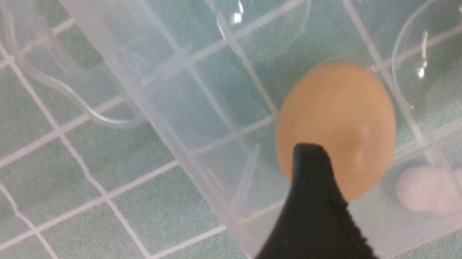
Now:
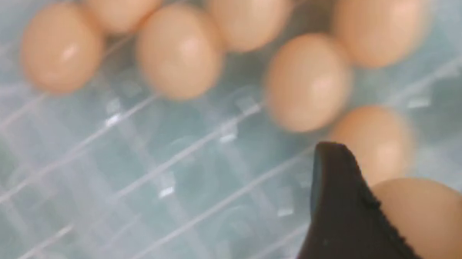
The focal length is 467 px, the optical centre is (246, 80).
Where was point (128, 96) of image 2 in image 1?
out of view
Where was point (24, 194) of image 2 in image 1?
[43, 52]
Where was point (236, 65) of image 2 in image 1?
out of view
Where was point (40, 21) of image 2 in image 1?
out of view
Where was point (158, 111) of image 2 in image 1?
out of view
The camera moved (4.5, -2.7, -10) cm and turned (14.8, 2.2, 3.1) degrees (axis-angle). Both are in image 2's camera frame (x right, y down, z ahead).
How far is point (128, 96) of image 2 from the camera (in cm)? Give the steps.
In image 1: out of view, so can't triangulate
Estimated depth ≈ 29.2 cm
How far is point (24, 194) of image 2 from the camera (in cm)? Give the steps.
In image 1: (43, 52)
Lens distortion: small
With the camera's turn undone = (43, 52) rotated by (-14.8, -2.2, -3.1) degrees = (19, 187)
Parallax in y = 187 - 194 = -7 px, too small to triangulate
Estimated depth ≈ 32.0 cm
